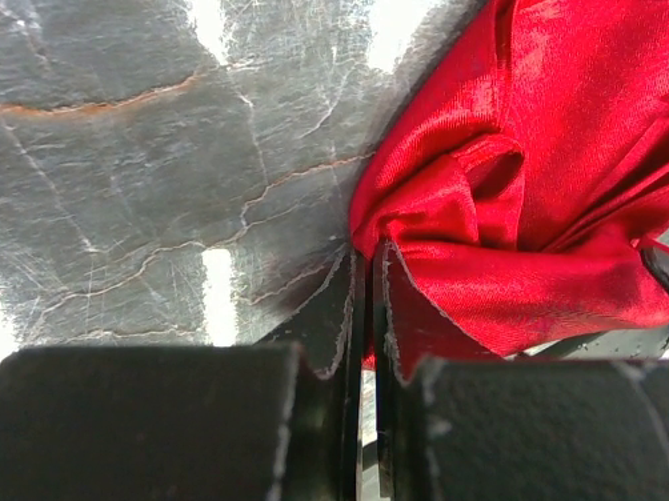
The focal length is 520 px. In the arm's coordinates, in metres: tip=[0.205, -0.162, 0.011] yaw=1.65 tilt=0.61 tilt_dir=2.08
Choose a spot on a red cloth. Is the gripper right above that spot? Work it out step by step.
Red cloth: pixel (616, 79)
Going straight down, the gripper lands at: (358, 239)
Offset right in the image ~ 0.090 m
Offset up in the image ~ 0.032 m
Image right, in the arm's axes = (cos(yaw), sin(yaw)) = (cos(1.65), sin(1.65)) = (-0.079, 0.997)
Image up, in the arm's axes = (-sin(yaw), cos(yaw)) = (-0.997, -0.079)
Move = offset right * image right + offset up * image up = 0.090 * (-0.079, 0.997) + 0.032 * (-0.997, -0.079) = (-0.039, 0.087) m
Target = tip + move = (0.205, -0.162) + (-0.039, 0.087) = (0.166, -0.075) m
Distance to move = sqrt((-0.039)**2 + 0.087**2) = 0.095 m
Lined up (within 0.02 m)? 0.095 >= 0.02, so no
